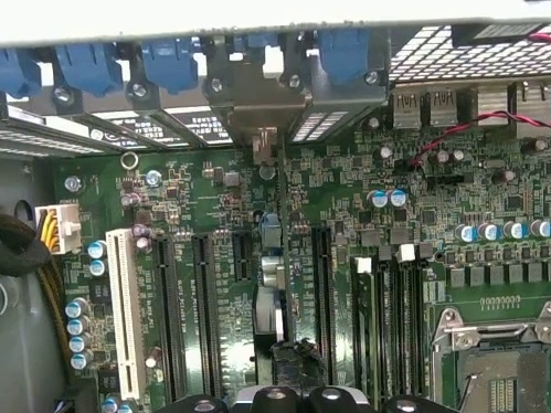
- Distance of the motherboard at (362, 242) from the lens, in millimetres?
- About 224 mm from the camera.
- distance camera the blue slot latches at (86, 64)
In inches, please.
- Approximately 4.0 in.
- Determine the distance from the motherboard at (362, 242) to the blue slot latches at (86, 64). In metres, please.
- Roughly 0.160 m in a straight line.
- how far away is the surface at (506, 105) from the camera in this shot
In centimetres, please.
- The camera is 19.9 cm from the surface at (506, 105).
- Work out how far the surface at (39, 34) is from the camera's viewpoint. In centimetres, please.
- 7.4 cm, roughly.
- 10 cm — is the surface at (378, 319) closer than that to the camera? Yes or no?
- No
